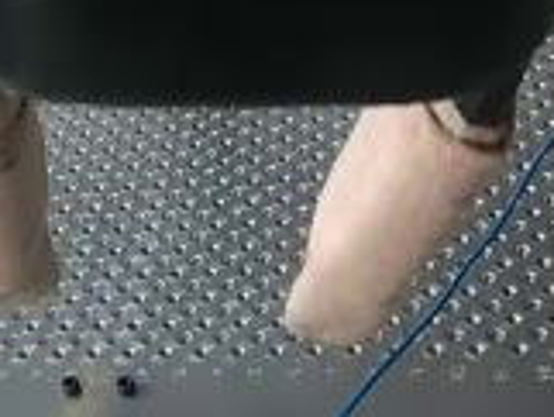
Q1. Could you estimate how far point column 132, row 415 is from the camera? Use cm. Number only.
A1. 53.0

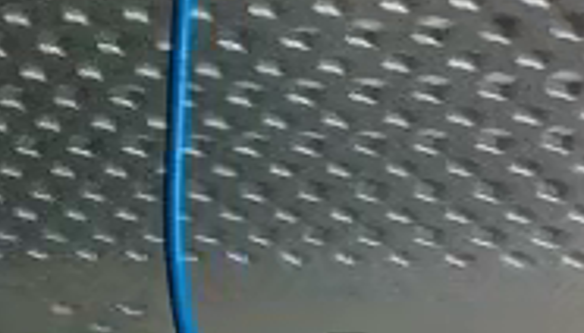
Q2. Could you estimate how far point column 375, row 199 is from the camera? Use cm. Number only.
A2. 33.5

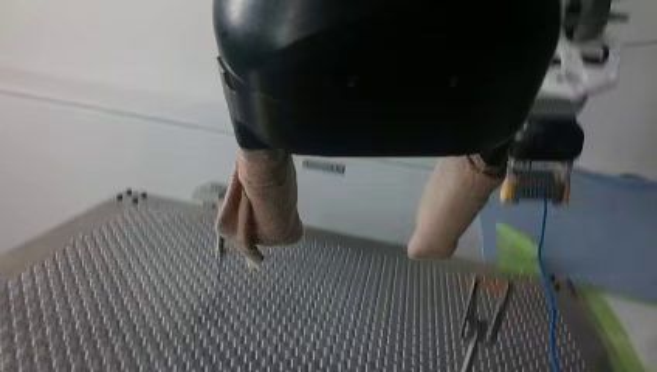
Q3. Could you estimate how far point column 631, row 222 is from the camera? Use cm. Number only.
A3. 101.1

